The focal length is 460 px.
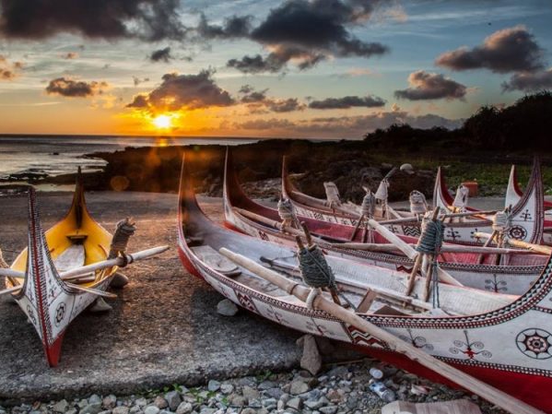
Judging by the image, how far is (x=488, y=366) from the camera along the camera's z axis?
3899 millimetres

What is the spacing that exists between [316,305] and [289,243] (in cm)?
317

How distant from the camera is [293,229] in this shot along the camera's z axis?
25.7ft

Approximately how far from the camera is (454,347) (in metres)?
4.01

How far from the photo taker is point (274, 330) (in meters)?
5.72

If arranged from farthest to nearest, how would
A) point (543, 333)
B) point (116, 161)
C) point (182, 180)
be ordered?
point (116, 161) → point (182, 180) → point (543, 333)

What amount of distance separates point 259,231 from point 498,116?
30.3 m

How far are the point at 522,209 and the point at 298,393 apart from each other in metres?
5.24

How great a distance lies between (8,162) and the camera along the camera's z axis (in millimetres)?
53401

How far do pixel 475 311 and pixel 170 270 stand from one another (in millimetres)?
5191

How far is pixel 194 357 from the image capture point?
16.8 ft

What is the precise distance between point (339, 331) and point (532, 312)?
1.75m

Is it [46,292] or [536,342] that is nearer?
[536,342]

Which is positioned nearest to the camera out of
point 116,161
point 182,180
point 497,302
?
point 497,302

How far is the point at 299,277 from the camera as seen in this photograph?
6.73 m

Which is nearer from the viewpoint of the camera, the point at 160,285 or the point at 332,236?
the point at 160,285

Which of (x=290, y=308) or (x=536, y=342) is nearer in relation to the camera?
(x=536, y=342)

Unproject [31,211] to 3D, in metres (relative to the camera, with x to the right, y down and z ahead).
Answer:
(-2.45, 0.05, 4.66)

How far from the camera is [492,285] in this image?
5904mm

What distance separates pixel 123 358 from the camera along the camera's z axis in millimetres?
5114

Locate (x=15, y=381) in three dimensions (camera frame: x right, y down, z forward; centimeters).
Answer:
(-259, 173, 462)

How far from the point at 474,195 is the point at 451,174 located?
5.36 meters

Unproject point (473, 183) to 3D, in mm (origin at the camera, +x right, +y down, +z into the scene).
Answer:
(7246, -846, 17012)
